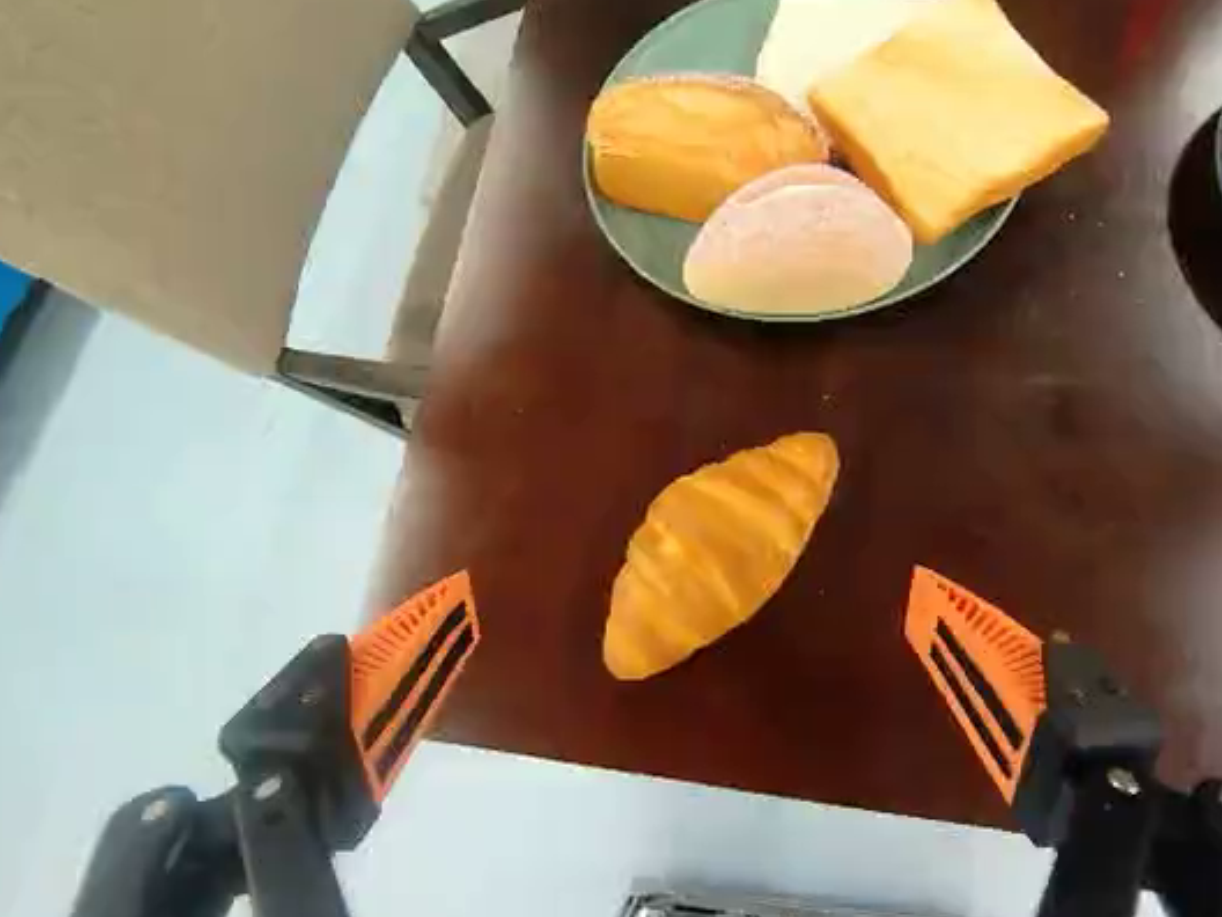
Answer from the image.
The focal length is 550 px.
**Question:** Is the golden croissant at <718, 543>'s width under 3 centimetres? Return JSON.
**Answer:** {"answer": false}

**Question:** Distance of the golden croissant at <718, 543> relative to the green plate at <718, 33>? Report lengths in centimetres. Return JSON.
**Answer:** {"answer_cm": 34.1}

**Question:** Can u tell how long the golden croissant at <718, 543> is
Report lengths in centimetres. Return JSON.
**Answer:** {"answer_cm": 14.0}

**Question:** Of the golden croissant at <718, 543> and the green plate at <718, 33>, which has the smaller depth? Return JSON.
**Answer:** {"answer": "golden croissant"}

